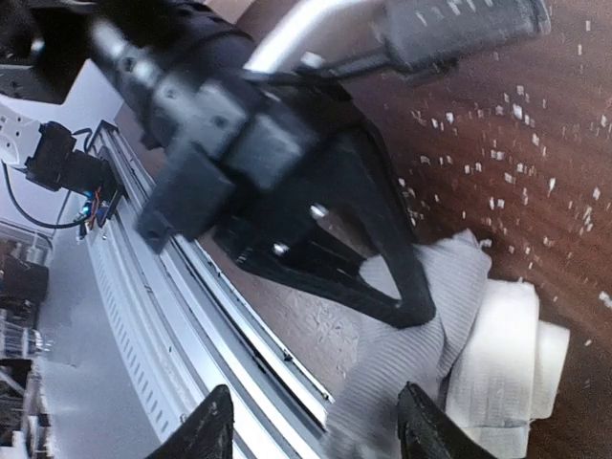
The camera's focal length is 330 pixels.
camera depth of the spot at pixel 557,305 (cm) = 11.2
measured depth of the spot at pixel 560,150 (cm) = 12.6
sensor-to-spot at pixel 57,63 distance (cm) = 10.4
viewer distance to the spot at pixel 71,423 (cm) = 34.1
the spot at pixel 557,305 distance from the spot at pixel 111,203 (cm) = 47.0
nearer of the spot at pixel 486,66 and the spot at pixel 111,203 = spot at pixel 486,66
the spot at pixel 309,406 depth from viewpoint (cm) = 17.2
